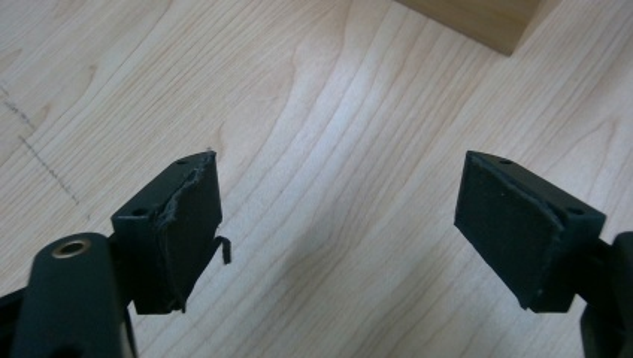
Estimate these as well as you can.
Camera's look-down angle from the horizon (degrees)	67
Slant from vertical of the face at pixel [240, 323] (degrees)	90
